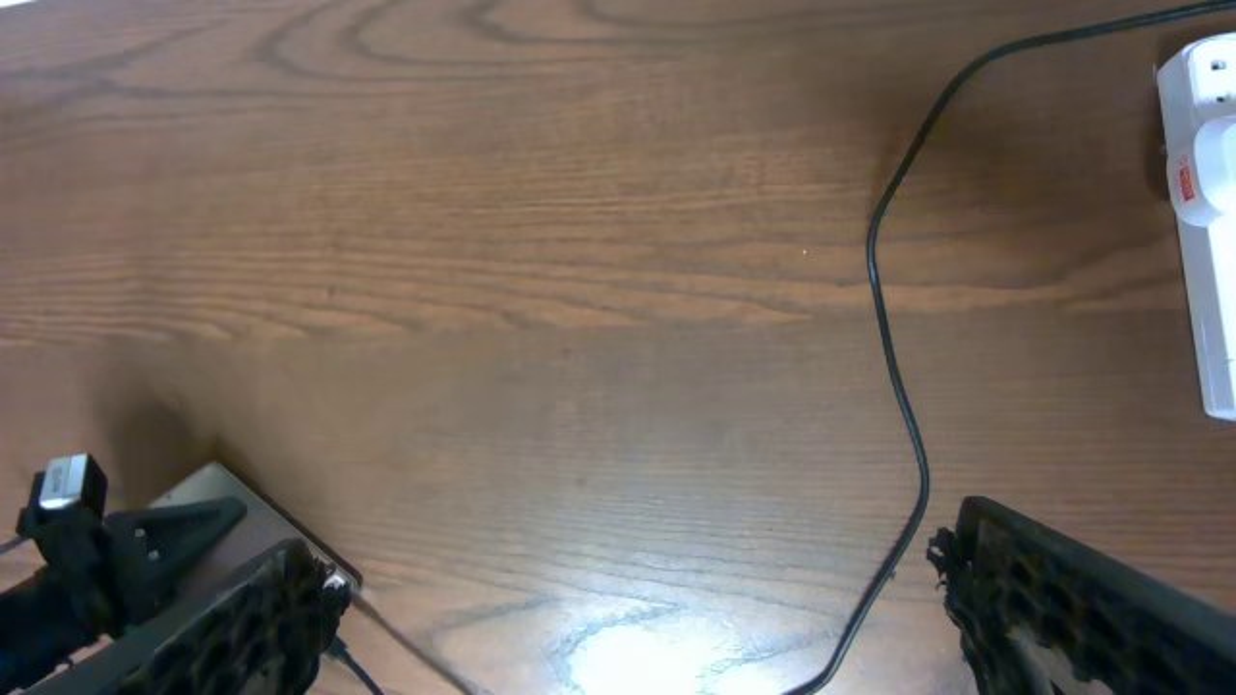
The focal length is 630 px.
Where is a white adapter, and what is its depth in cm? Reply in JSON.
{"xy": [1200, 70], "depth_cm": 33.3}
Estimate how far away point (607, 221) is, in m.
0.44
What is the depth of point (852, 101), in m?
0.41
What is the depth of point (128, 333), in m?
0.54
